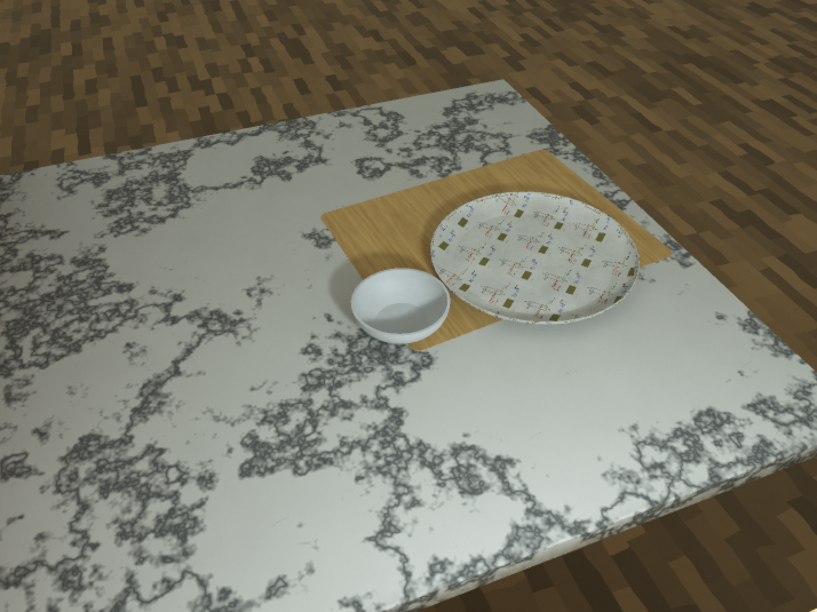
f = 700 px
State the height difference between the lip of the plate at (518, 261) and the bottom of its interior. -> 1.6 centimeters
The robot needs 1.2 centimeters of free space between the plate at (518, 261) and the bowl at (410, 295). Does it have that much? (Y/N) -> Y
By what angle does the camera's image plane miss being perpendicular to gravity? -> 47 deg
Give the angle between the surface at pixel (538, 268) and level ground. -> 0 deg
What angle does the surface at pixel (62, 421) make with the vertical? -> 90 deg
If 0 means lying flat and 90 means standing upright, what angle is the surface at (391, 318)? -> 0 deg
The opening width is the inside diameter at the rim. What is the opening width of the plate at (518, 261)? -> 25.8 centimeters
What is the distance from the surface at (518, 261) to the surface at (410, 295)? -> 15.5 centimeters
